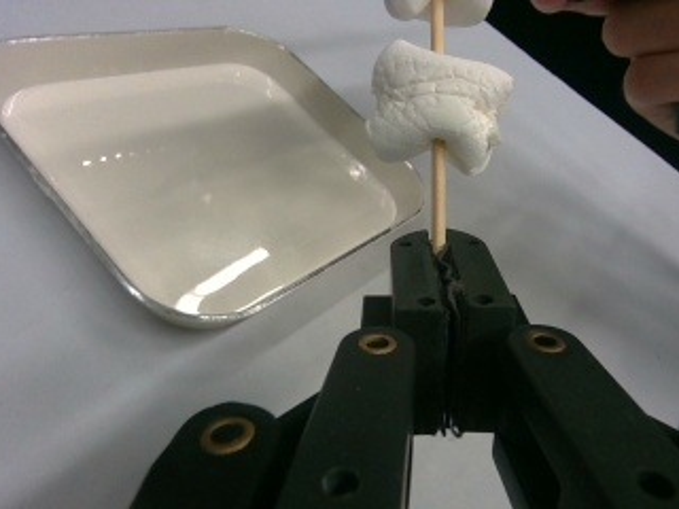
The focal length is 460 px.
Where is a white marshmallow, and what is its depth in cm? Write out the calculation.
Location: (442, 94)
Edge pixels: (376, 96), (494, 123)
Size in pixels = √((494 - 376)² + (123 - 96)²) = 121 px
Physical size ≈ 3.6 cm
Distance = focal length · physical size / size in pixels = 460 · 3.6 / 121 = 13.7 cm
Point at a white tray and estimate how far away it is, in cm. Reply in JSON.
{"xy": [192, 145], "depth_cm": 21.2}
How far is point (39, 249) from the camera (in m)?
0.15
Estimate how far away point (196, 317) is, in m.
0.15
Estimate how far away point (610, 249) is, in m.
0.32
